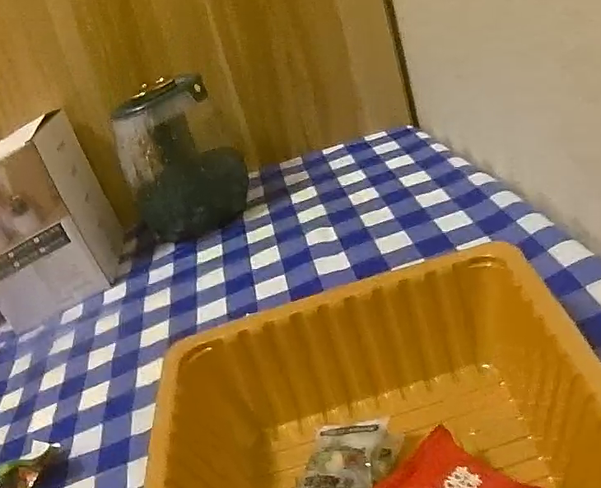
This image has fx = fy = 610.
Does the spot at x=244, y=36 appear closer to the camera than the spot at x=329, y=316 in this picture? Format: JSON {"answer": false}
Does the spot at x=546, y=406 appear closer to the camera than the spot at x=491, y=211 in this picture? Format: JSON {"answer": true}
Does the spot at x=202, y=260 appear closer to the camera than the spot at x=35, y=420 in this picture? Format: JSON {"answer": false}
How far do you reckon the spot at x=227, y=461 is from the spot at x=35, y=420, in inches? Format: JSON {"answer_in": 9.6}
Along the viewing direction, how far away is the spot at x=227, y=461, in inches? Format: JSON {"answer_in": 12.5}
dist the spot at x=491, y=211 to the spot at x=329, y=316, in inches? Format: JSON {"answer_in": 8.9}
